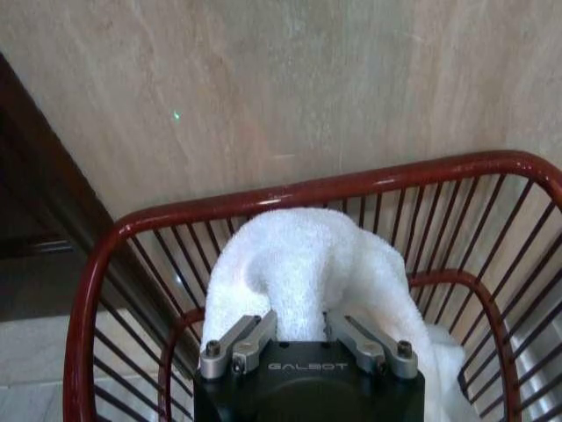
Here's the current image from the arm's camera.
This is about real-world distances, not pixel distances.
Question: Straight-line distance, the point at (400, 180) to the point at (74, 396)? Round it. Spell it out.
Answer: twenty-seven centimetres

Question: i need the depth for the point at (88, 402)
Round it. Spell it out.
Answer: nineteen centimetres

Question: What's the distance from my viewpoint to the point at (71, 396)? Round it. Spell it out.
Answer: nineteen centimetres

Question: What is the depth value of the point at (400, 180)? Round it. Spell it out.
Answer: twenty-four centimetres

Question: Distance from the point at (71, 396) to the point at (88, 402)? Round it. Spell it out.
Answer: one centimetre

